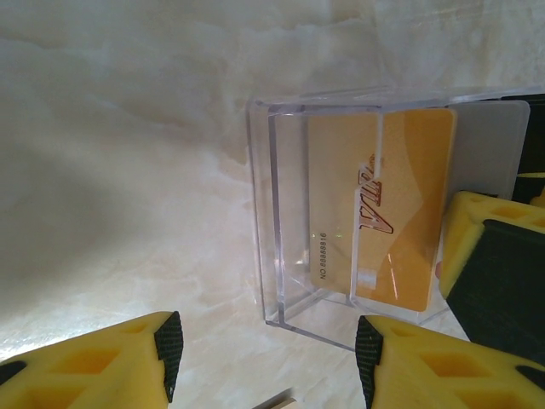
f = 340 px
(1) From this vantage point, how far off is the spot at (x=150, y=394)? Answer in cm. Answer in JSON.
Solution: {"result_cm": 7.1}
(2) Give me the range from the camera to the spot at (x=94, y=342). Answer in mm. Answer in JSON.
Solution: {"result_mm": 72}
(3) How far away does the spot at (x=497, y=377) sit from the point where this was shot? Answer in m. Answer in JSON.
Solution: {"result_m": 0.059}
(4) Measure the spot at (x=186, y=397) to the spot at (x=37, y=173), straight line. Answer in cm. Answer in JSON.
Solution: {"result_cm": 11.0}
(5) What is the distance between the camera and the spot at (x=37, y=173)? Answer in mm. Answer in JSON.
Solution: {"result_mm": 91}
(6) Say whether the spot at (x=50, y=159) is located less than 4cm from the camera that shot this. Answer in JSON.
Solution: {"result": false}
